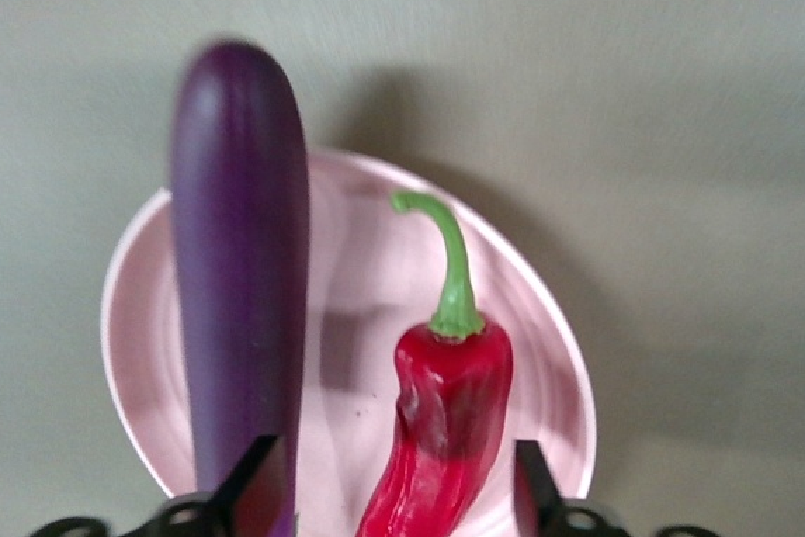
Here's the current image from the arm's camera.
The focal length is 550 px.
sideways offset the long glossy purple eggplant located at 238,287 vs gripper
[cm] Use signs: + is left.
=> +4.3
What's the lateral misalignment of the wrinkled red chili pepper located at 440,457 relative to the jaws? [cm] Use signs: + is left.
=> -1.3
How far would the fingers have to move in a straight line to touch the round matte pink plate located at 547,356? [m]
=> 0.062
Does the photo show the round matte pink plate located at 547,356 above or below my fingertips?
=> above
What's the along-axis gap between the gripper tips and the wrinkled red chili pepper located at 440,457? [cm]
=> 0.9
